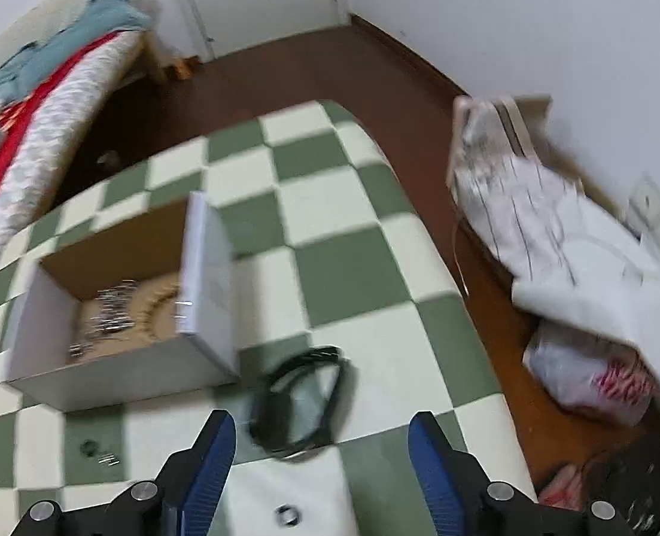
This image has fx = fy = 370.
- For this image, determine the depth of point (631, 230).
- Maybe 55.6 centimetres.
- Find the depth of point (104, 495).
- I'd estimate 19.5 centimetres.
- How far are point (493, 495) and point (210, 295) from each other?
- Looks like 20.1 centimetres.
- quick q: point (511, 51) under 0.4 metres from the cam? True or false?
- false
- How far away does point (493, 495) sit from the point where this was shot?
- It's about 6.2 centimetres away.
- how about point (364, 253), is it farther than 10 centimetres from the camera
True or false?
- true
